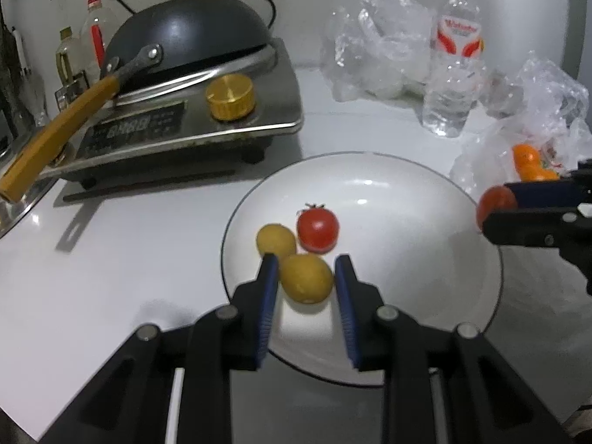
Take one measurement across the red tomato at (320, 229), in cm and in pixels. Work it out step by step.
True size ~ 2.8 cm
Opposite edges: (295, 224), (339, 233)
Apparent size = sqrt((339 - 295)**2 + (233 - 224)**2) = 45 px
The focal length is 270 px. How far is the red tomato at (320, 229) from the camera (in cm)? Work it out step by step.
Distance = focal length * true size / apparent size = 270 * 2.8 / 45 = 16.8 cm
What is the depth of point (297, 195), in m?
0.204
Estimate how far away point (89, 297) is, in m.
0.149
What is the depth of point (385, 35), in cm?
30.8
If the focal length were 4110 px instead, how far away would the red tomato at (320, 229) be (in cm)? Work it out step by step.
Distance = focal length * true size / apparent size = 4110 * 2.8 / 45 = 255.7 cm
